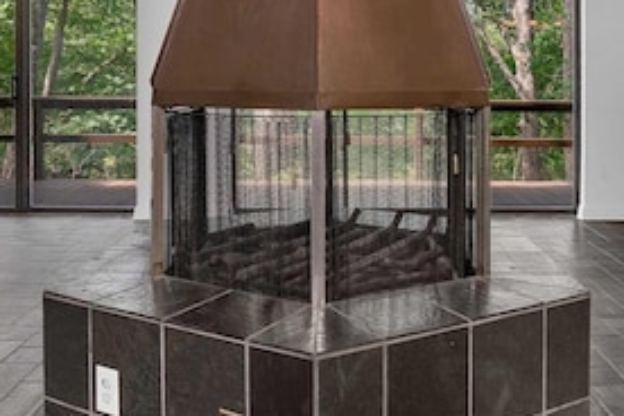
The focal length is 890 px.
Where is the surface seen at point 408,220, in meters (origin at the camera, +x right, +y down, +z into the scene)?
(0.33, 0.04, 3.04)

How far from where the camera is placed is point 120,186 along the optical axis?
7039mm

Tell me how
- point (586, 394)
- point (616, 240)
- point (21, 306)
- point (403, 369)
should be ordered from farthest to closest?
point (616, 240)
point (21, 306)
point (586, 394)
point (403, 369)

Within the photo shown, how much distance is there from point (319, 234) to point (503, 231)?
3.71 m

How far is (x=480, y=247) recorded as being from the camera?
2830 millimetres

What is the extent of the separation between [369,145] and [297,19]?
61 centimetres

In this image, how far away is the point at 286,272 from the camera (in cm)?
260

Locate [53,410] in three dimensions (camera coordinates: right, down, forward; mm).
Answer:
(-746, 576, 2673)

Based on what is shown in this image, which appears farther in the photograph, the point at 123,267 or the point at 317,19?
the point at 123,267

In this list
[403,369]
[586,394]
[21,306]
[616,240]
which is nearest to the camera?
[403,369]

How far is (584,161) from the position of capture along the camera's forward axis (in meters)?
6.79

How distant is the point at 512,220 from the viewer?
21.9 ft

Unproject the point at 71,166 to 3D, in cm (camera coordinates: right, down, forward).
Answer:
(-188, -34, 704)

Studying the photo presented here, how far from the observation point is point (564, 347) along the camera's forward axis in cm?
257

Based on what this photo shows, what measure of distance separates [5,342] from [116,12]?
383 centimetres

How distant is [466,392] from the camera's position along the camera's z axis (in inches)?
92.9

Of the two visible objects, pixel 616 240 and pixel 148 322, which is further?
pixel 616 240

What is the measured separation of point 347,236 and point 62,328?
864 millimetres

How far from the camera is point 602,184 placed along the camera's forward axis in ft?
22.2

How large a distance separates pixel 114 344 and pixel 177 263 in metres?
0.46

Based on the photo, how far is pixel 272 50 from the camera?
244 cm

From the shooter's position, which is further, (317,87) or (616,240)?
(616,240)

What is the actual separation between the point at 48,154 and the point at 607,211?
4333 millimetres
